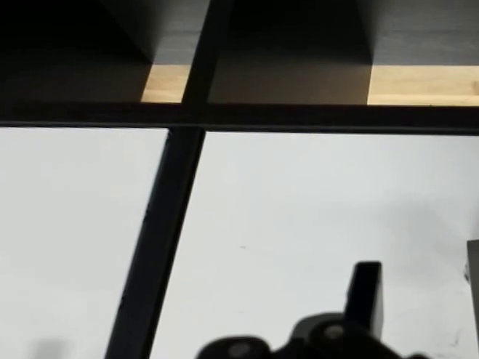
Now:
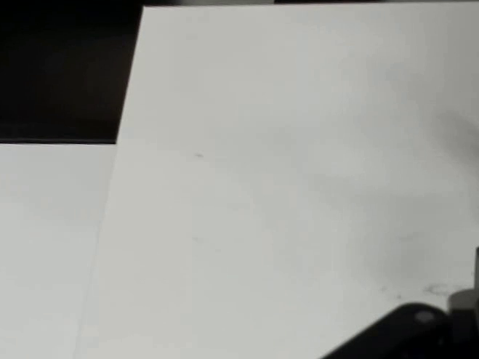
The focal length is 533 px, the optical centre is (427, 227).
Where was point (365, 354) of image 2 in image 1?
on the gripper
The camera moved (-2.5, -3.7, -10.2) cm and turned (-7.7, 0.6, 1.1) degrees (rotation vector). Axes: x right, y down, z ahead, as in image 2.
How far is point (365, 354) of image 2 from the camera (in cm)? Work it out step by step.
Same point in image 1: it moves with the camera, so can't triangulate
Estimated depth: about 10.6 cm
